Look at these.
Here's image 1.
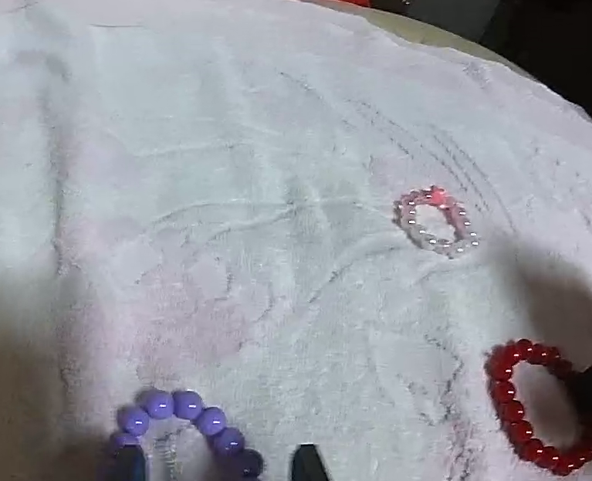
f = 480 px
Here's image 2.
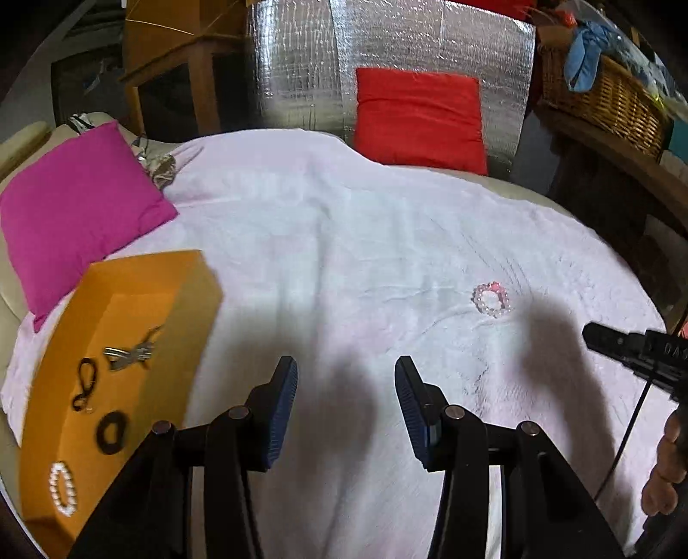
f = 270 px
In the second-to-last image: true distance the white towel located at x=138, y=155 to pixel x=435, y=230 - 15.5 centimeters
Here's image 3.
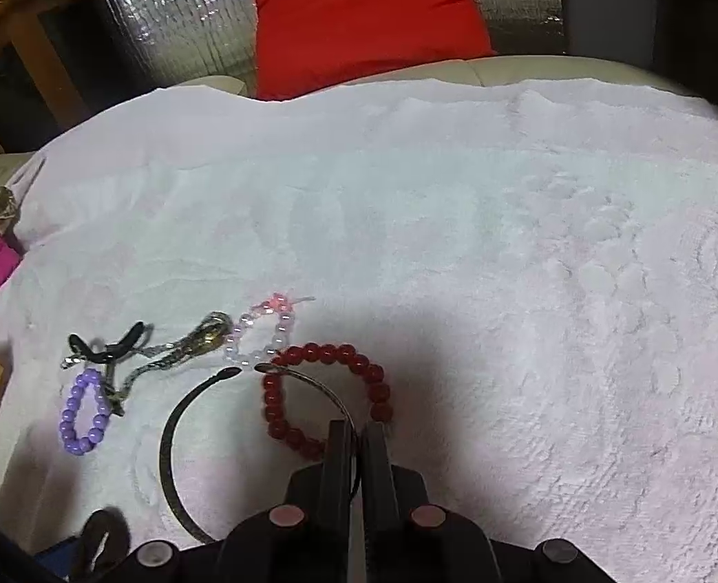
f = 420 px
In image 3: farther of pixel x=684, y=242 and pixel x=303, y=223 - pixel x=303, y=223
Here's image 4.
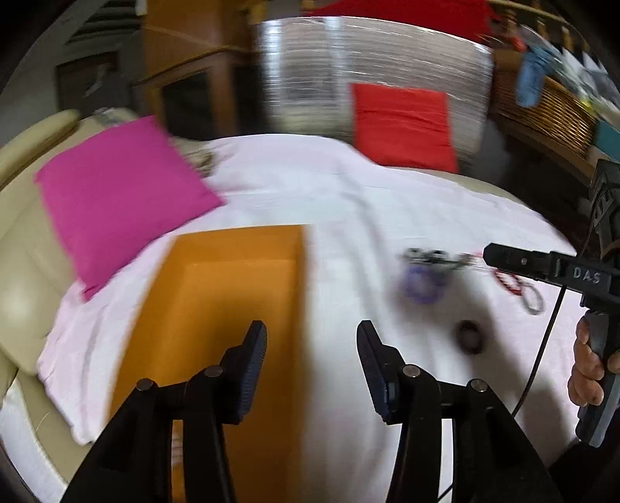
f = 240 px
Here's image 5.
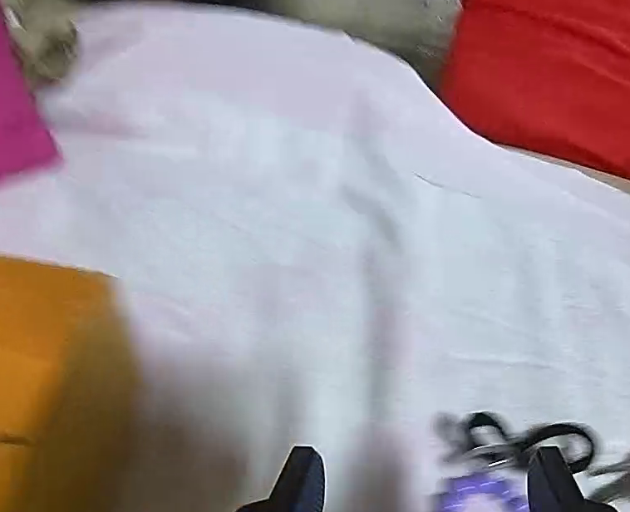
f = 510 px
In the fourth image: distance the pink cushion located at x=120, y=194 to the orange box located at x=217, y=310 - 33.8 centimeters
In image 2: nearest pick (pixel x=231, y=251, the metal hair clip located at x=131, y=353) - the metal hair clip located at x=131, y=353
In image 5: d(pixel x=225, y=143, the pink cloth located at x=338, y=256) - 20.8 centimeters
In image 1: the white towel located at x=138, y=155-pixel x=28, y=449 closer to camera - pixel x=28, y=449
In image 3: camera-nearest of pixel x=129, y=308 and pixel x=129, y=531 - pixel x=129, y=531
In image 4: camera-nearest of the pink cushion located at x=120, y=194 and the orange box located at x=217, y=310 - the orange box
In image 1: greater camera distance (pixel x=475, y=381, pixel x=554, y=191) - pixel x=554, y=191
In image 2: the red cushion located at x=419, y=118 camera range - 61.5 centimeters
